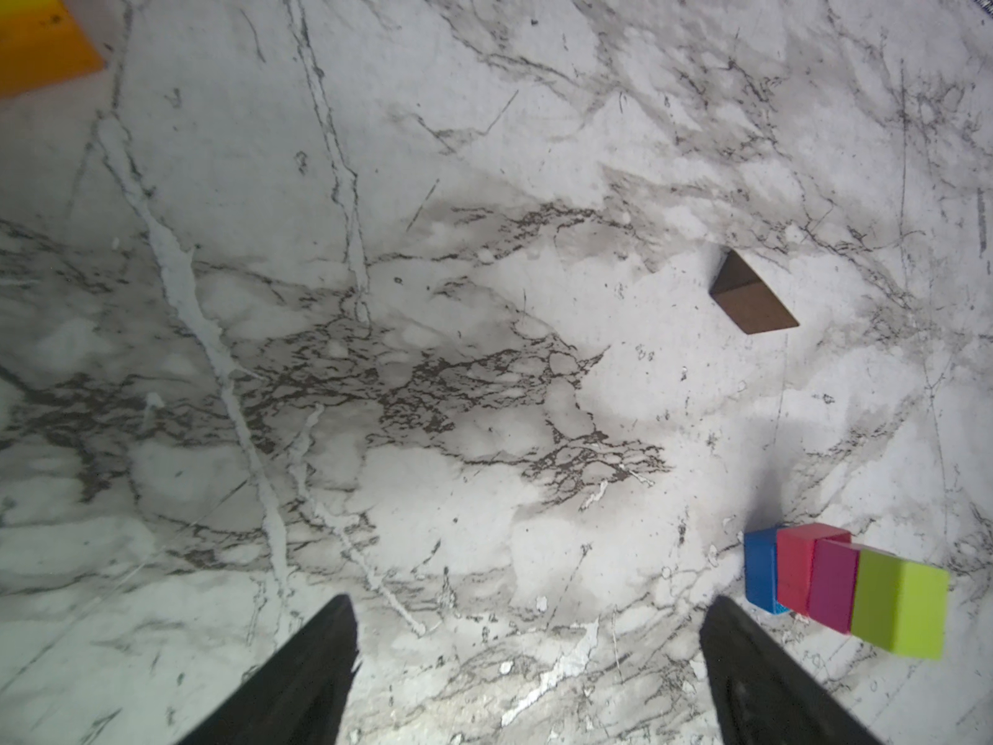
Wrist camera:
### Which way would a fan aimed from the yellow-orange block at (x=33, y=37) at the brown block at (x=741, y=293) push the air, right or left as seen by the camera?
right

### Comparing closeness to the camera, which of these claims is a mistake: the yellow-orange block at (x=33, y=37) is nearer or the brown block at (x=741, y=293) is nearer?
the brown block is nearer

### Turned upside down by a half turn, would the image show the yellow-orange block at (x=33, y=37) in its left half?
no

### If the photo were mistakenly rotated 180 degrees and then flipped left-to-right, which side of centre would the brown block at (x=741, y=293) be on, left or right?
right

